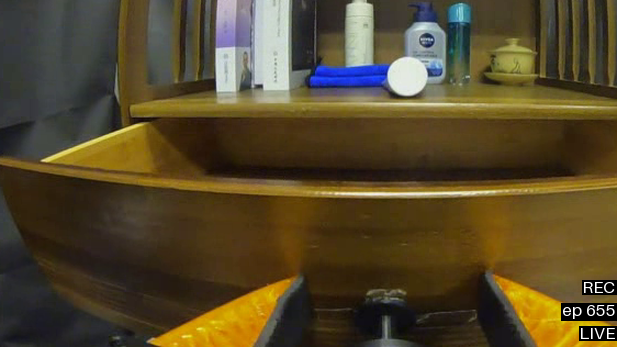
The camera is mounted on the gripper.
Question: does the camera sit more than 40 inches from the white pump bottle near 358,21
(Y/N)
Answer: N

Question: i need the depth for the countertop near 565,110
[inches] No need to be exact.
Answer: 10 inches

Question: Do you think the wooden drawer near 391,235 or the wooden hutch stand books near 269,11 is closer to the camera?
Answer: The wooden drawer

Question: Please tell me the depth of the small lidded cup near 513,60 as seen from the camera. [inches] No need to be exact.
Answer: 18 inches

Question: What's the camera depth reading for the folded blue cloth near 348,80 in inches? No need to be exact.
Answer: 18 inches

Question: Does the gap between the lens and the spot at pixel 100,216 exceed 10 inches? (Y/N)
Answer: N

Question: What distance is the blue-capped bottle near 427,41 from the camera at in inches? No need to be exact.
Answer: 18 inches

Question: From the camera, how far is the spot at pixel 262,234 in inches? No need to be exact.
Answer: 6 inches

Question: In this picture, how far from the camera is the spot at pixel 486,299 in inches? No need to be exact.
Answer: 5 inches

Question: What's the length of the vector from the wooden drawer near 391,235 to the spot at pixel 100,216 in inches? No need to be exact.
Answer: 6 inches

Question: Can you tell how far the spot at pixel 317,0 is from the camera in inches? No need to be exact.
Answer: 23 inches

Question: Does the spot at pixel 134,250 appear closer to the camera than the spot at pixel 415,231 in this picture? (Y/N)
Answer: N

